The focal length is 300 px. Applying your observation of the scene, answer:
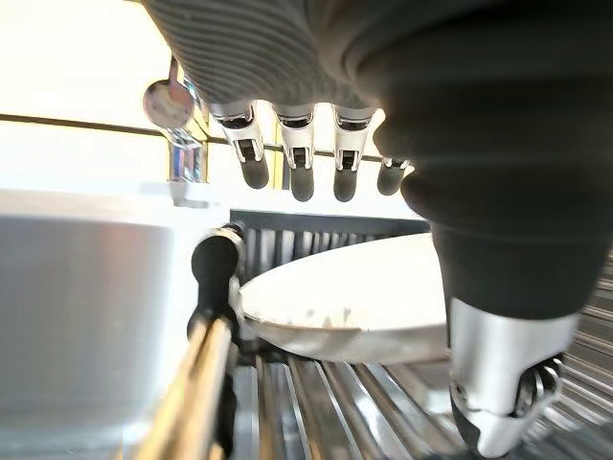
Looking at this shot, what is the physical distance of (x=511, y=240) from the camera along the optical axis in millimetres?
56

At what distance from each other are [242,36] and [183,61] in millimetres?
22

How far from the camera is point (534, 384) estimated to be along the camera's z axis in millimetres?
71

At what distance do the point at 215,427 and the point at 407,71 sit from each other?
9.7cm

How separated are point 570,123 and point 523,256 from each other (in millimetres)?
24

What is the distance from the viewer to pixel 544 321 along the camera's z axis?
0.063 meters

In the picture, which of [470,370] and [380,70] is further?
[470,370]

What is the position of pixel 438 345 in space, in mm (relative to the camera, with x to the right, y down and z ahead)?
(56, 44, 135)

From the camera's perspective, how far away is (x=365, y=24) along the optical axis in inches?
1.89

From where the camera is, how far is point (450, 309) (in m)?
0.076

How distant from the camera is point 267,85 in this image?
80 mm

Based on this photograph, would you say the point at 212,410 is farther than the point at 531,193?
Yes

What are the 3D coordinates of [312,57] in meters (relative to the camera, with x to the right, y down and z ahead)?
(0.000, -0.042, 0.067)

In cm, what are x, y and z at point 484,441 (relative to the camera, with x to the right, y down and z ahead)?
(4.8, 5.4, 8.4)

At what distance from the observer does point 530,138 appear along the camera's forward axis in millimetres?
47

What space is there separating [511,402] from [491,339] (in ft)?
0.068

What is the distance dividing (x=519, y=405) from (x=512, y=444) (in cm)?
2.1

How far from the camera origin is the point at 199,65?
75 millimetres

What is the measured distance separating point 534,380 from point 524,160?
0.054 meters

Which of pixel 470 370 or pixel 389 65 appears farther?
pixel 470 370

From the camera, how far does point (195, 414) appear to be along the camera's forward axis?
0.077m
